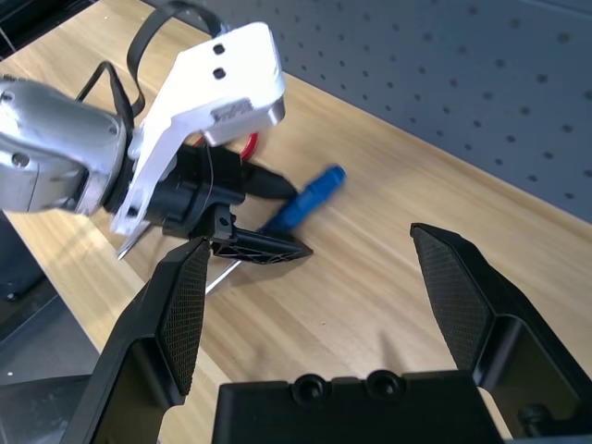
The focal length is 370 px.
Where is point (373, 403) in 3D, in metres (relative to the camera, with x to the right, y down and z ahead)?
(0.013, 0.030, 0.059)

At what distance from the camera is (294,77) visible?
1.360 feet

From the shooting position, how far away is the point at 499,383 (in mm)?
86

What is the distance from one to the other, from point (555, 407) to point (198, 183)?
204mm

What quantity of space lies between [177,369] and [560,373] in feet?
0.27

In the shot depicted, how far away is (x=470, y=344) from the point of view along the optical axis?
0.291 feet

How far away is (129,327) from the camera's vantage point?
0.271ft

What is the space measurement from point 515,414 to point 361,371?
187mm

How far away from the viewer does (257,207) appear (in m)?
0.34

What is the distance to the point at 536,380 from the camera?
72 mm

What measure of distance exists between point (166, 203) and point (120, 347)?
15.9cm

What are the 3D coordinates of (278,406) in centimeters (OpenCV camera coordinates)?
(-0.2, 3.1, 6.0)

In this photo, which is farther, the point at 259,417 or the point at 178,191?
the point at 178,191

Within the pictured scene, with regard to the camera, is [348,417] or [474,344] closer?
[348,417]

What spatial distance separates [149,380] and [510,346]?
8.3cm

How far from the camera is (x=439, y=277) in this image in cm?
10.8

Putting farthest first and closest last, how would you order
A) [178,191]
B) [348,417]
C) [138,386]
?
[178,191]
[138,386]
[348,417]

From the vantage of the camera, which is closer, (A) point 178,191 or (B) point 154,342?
(B) point 154,342

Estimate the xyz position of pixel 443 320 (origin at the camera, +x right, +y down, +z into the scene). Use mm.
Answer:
(45, 29, 106)

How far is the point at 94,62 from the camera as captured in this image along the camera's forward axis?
477 millimetres

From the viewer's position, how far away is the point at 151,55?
0.49 meters

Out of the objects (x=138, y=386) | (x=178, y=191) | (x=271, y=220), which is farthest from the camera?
(x=271, y=220)
